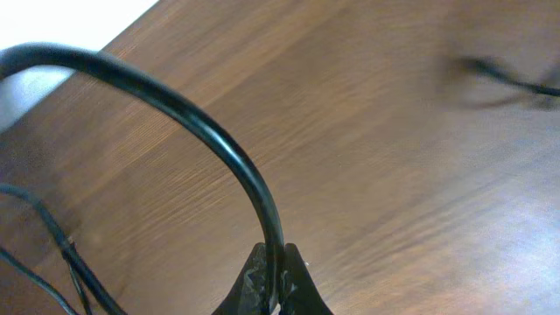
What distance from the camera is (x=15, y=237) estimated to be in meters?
0.414

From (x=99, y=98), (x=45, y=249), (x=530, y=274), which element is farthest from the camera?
(x=45, y=249)

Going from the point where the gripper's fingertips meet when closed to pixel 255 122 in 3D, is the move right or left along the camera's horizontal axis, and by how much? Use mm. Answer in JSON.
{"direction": "left", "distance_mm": 30}

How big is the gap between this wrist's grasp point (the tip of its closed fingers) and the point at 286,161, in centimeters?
24.7

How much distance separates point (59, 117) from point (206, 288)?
12.27 inches

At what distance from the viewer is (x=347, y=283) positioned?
333mm

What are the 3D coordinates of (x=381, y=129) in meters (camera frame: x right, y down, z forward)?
(0.113, -0.033, 0.320)

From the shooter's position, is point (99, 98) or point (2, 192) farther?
point (2, 192)

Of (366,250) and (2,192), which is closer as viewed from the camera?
(366,250)

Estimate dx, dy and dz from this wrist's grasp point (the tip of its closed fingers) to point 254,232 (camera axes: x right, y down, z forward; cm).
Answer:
(-3.2, 5.7, 25.5)

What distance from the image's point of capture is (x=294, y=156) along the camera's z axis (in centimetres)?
33.8

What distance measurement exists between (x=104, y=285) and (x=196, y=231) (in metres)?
0.163

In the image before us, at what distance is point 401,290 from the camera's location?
32.2 cm

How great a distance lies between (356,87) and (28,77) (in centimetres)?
40.7

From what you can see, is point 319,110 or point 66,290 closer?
point 319,110

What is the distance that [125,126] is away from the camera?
37.6cm

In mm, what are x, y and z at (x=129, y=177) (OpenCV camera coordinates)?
(-203, 25, 378)

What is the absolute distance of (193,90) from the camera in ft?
1.172

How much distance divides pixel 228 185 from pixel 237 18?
20.3cm

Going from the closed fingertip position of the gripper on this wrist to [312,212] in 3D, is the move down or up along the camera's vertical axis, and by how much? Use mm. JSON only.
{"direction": "down", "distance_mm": 30}

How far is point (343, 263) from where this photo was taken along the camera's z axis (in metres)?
0.333

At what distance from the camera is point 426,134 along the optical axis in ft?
1.023

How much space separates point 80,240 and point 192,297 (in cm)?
18.1

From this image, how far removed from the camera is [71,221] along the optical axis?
15.62 inches

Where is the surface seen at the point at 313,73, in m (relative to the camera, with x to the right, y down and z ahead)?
(0.038, -0.099, 0.331)

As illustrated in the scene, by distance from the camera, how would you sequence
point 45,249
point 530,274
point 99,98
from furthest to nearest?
point 45,249 → point 99,98 → point 530,274

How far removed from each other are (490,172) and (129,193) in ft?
1.428
